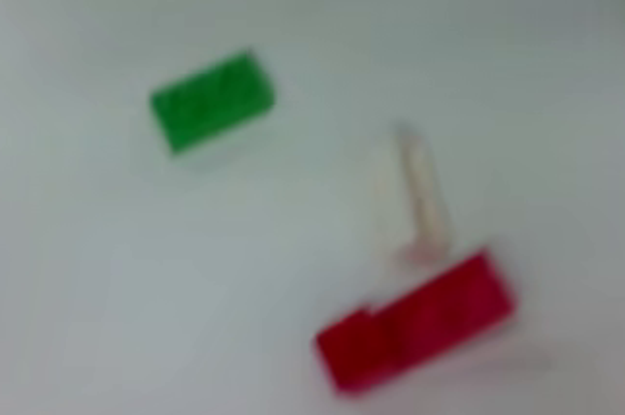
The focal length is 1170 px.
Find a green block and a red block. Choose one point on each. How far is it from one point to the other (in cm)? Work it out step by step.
Green block: at (231, 94), depth ≈ 32.1 cm
Red block: at (369, 348), depth ≈ 28.4 cm
Difference across the image ≈ 7.1 cm
Depth difference = 32.1 - 28.4 = 3.7 cm
Total distance = √(difference across the image² + depth difference²) = √(7.1² + 3.7²) = 8.0 cm
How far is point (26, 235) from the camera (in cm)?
31.0
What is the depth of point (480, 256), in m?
0.291
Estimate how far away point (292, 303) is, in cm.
29.8
